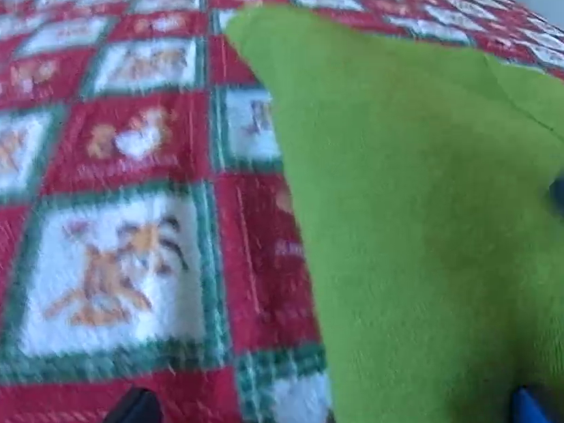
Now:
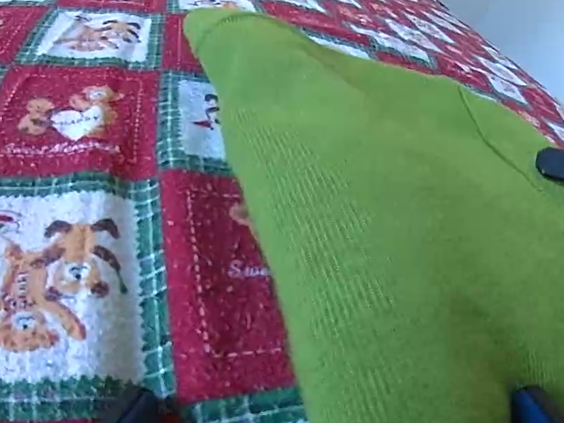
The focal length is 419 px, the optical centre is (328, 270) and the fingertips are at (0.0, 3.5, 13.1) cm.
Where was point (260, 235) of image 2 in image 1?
[301, 221]
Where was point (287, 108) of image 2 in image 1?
[326, 104]
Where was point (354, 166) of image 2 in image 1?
[390, 149]
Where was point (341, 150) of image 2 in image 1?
[377, 135]
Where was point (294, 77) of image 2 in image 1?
[334, 74]
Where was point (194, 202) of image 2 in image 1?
[245, 197]
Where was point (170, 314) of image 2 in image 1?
[226, 286]
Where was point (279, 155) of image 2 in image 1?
[320, 146]
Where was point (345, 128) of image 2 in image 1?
[382, 115]
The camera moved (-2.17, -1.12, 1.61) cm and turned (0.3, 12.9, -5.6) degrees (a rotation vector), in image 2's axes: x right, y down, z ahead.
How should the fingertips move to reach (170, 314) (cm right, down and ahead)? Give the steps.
In image 1: (226, 286)
Lens distortion: too large to triangulate
Depth ~ 11.7 cm
Right of the camera ~ -4.7 cm
Down from the camera ~ 1.3 cm
From the fingertips = (right, down, depth) - fingertips = (-4.7, 1.3, 11.7) - (0.0, 3.5, 13.1) = (-4.7, -2.2, -1.4) cm
If I closed now, would that point be between the fingertips? no
